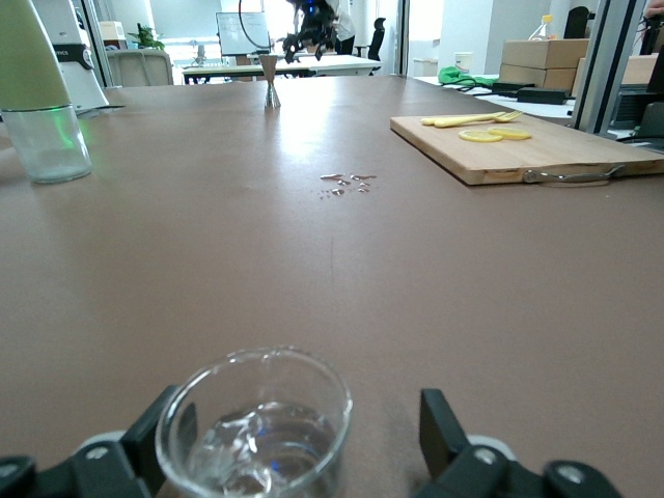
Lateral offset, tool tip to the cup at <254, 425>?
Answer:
left 0.020 m
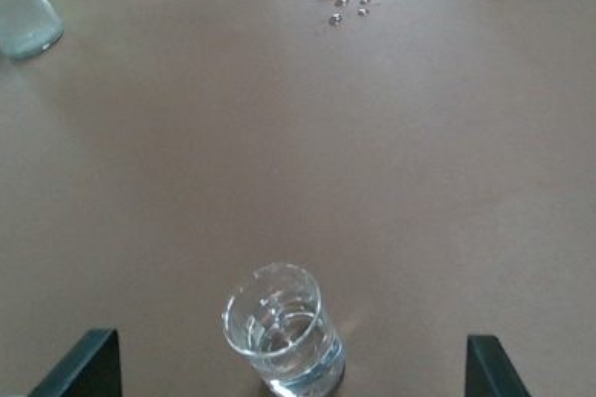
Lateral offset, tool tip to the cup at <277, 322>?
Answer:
left 0.021 m
